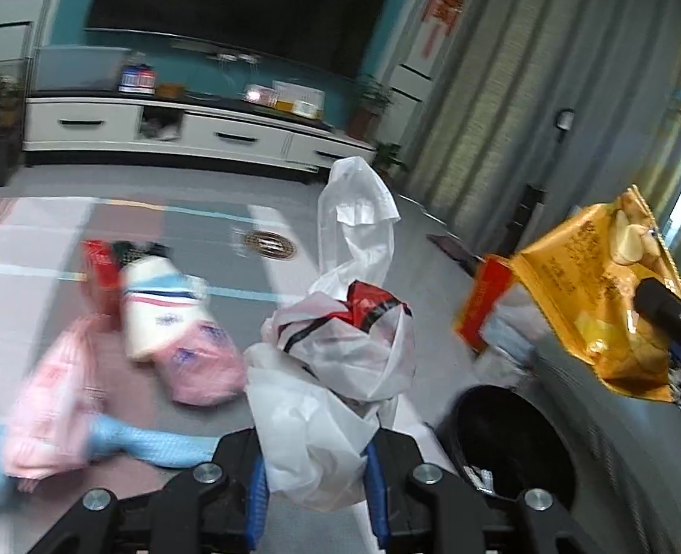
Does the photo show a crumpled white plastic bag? Yes.
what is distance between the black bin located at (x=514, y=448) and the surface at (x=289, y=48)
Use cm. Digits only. 222.1
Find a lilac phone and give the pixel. Lilac phone not found.
